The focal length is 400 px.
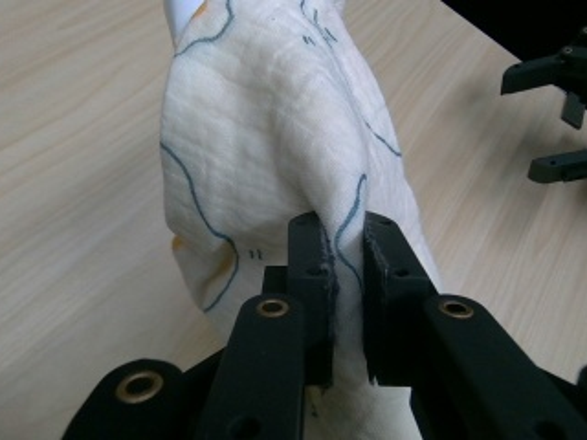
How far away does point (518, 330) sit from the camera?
25.6 centimetres

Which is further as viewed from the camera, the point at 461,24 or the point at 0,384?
the point at 461,24

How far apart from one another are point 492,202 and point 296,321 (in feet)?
0.916

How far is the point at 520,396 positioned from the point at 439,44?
384 millimetres

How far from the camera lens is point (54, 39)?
258mm

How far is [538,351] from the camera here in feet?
0.833

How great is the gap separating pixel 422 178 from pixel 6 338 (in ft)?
0.869

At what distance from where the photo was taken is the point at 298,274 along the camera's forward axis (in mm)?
78

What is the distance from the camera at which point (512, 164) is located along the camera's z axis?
0.324m

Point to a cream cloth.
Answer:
(272, 138)

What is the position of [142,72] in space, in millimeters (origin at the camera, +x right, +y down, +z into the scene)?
(-101, -99, 266)

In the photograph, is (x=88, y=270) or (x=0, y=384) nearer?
(x=0, y=384)

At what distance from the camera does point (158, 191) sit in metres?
0.233

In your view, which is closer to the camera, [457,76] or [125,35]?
[125,35]

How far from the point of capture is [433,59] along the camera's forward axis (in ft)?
1.168

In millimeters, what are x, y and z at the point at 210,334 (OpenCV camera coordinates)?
(-43, 59, 207)

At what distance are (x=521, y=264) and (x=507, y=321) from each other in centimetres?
4.8

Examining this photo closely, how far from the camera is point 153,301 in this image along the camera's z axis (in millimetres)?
207
